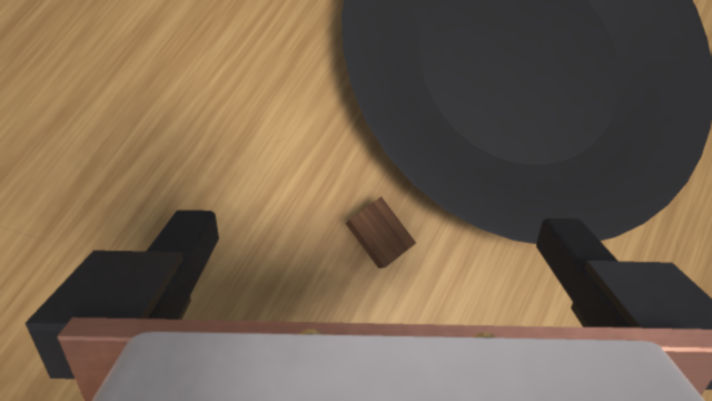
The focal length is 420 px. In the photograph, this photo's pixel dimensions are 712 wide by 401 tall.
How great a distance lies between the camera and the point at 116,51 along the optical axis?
25.0cm

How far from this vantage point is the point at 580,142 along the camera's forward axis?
11.35 inches

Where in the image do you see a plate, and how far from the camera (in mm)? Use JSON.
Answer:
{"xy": [535, 105], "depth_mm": 287}

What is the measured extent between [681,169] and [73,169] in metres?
0.370

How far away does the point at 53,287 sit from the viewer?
8.80 inches

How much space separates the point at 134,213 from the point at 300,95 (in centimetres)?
11.9

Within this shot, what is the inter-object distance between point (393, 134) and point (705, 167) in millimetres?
239

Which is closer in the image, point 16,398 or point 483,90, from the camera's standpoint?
point 16,398

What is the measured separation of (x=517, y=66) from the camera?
0.953 feet

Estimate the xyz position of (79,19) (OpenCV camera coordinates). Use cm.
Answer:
(-16.3, -10.6, 25.0)

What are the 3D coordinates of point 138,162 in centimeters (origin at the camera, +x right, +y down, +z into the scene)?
(-12.4, -2.2, 24.2)

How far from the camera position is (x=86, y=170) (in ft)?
0.774

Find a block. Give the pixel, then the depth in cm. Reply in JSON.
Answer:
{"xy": [381, 233], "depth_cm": 24.0}

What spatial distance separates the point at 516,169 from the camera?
0.902 ft

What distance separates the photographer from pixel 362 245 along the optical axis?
0.253 m

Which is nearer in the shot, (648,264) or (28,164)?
(648,264)

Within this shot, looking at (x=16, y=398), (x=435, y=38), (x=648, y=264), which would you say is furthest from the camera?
(x=435, y=38)

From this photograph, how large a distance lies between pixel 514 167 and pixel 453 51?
0.087 metres

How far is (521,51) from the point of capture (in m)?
0.293
